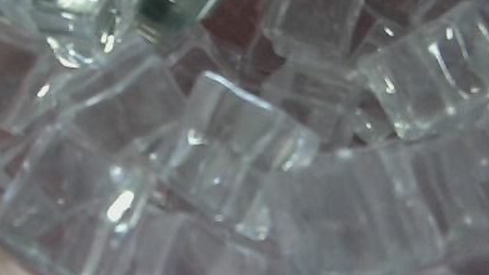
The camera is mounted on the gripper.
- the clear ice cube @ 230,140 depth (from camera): 14 cm
